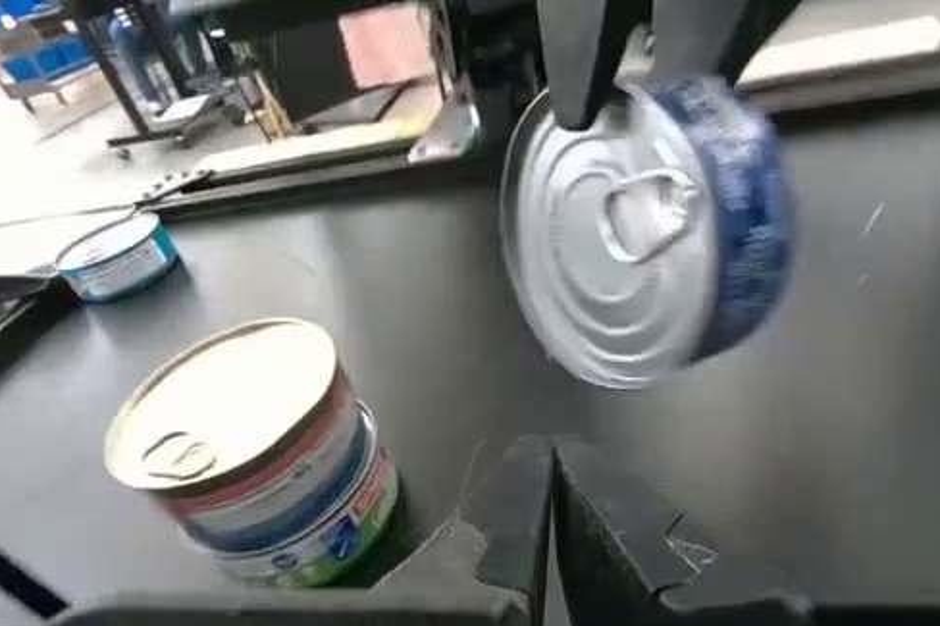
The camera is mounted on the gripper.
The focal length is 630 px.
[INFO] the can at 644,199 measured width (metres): 0.08
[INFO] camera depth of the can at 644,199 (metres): 0.15
